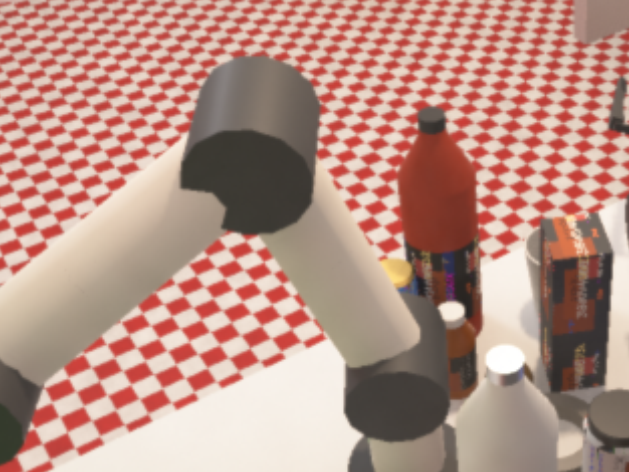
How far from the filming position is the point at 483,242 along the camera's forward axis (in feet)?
7.71

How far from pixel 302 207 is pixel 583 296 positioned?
402 millimetres

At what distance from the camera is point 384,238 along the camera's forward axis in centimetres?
241.1

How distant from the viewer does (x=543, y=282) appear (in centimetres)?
112.8

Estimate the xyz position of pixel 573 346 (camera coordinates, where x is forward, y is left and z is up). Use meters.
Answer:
(1.124, -0.287, -0.124)

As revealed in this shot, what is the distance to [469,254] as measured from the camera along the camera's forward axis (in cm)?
117.4

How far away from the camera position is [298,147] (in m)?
0.79

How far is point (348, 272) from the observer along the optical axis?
886 mm

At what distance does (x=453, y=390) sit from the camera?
117.9 cm

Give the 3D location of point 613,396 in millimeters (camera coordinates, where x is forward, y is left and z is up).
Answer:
(981, -292, -159)

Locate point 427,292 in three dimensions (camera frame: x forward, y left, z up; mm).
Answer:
(1205, -130, -66)

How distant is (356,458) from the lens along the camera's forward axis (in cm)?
110.1

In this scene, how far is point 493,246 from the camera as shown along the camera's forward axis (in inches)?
91.90
